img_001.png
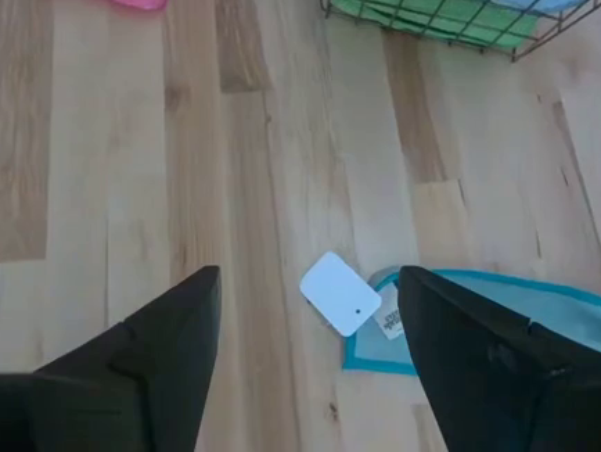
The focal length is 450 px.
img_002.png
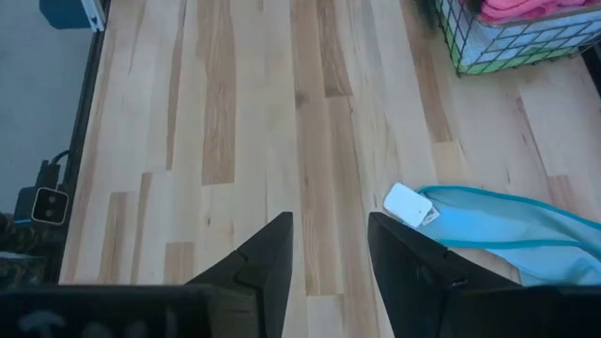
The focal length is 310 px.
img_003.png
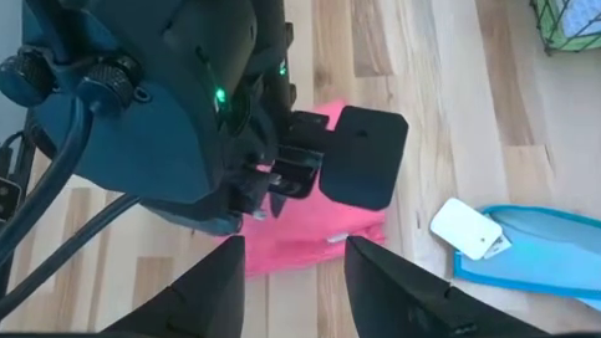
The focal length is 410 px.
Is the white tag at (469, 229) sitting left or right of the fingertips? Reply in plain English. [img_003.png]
Should be right.
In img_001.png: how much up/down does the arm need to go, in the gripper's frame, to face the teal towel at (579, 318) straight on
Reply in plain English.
Go 4.6 in down.
